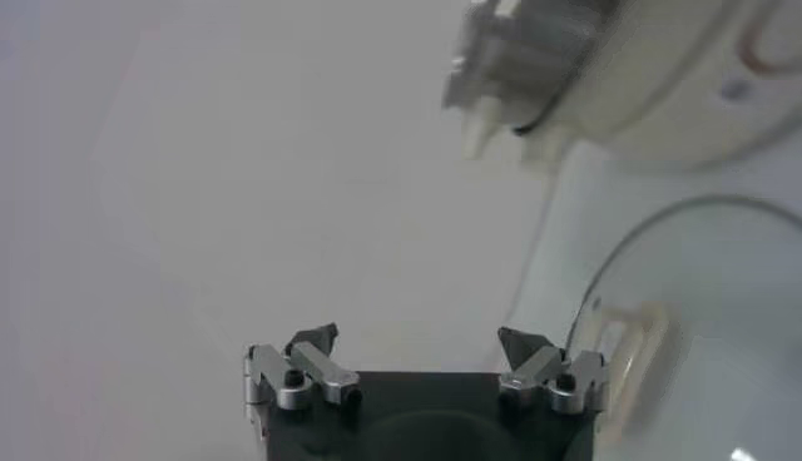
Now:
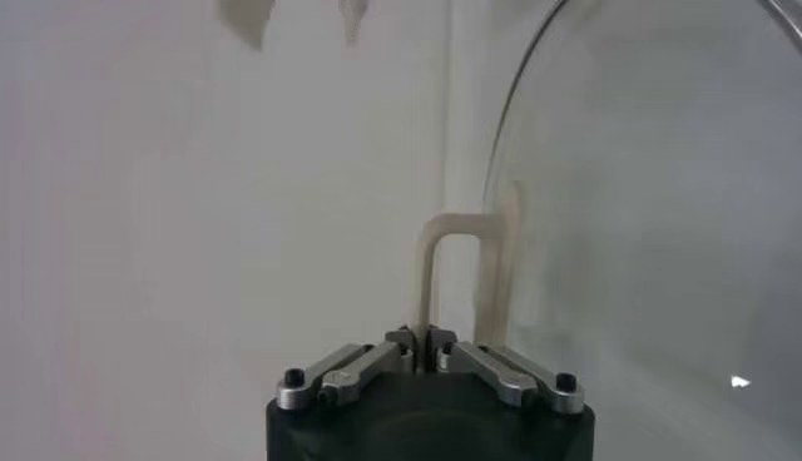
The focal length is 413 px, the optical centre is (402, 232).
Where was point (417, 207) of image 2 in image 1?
[505, 273]
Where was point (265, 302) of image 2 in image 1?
[361, 313]
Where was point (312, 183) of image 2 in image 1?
[428, 231]
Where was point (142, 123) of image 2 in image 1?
[317, 151]
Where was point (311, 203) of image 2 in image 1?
[422, 246]
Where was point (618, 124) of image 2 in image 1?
[707, 282]
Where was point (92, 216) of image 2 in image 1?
[257, 209]
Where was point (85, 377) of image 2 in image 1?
[207, 330]
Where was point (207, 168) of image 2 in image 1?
[353, 197]
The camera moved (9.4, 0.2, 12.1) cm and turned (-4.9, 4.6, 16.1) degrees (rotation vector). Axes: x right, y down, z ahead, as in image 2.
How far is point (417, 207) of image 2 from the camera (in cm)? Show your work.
Match in image 1: (505, 273)
Lens distortion: small
With the camera's turn undone = (505, 273) rotated by (4.9, -4.6, -16.1) degrees = (473, 213)
Shift in x = 473 − 417 = 56 px
Pixels from centre = 473 − 402 = 71 px
Depth = (focal length × move right − pixels from centre × move ahead) / shift = (413 × 9.4 − 71 × 12.1) / 56 = (3882.2 − 859.1) / 56 = 3023.1 / 56 = 54.0 cm
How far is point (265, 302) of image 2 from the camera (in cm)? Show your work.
Match in image 1: (361, 313)
Lens distortion: small
With the camera's turn undone = (361, 313) rotated by (4.9, -4.6, -16.1) degrees = (348, 291)
Shift in x = 348 − 265 = 83 px
Pixels from centre = 348 − 402 = -54 px
Depth = (focal length × move right − pixels from centre × move ahead) / shift = (413 × 9.4 − (-54) × 12.1) / 83 = (3882.2 − (-653.4)) / 83 = 4535.6 / 83 = 54.6 cm
